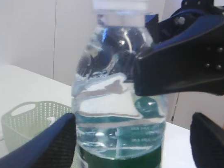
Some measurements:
Along the gripper frame's vertical axis, how far is the bottle located at x=119, y=106 from where the gripper points? Reply in plain English.
In gripper coordinates, the vertical delta from the gripper's pointing axis to the bottle located at x=119, y=106 is 0.6 inches up.
If I wanted my jaws lined up with the bottle located at x=119, y=106, how far would I slide sideways? Reply in plain English.
The arm's lateral step to align the jaws with the bottle located at x=119, y=106 is 0.3 inches to the left.
